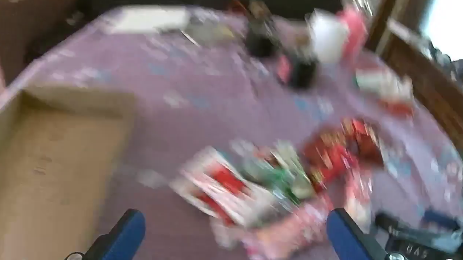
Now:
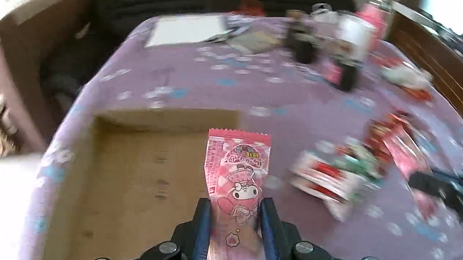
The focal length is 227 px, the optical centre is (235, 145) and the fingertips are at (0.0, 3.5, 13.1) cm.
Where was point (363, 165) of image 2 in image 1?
[285, 177]
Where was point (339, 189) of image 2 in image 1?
[233, 209]
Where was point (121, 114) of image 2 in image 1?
[41, 90]
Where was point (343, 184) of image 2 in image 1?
[242, 203]
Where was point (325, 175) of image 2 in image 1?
[221, 186]
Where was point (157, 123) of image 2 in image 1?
[68, 102]
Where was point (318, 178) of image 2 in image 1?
[210, 189]
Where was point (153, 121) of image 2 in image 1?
[65, 101]
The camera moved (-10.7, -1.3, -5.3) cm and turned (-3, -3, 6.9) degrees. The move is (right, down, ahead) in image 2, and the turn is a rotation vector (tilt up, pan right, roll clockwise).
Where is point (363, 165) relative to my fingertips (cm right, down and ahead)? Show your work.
Match in image 1: (285, 177)
Lens distortion: too large to triangulate
Depth by eye ≈ 26.1 cm
Right of the camera ≈ 16.7 cm
Down from the camera ≈ 2.5 cm
Offset = (right, down, depth) - fingertips = (16.7, 2.5, 26.1) - (0.0, 3.5, 13.1) = (16.7, -1.0, 13.0) cm
Between the fingers? no
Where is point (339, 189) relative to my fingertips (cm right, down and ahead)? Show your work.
Match in image 1: (233, 209)
Lens distortion: too large to triangulate
Depth by eye ≈ 23.6 cm
Right of the camera ≈ 11.8 cm
Down from the camera ≈ 4.9 cm
Offset = (right, down, depth) - fingertips = (11.8, 4.9, 23.6) - (0.0, 3.5, 13.1) = (11.8, 1.4, 10.5) cm
Between the fingers? no
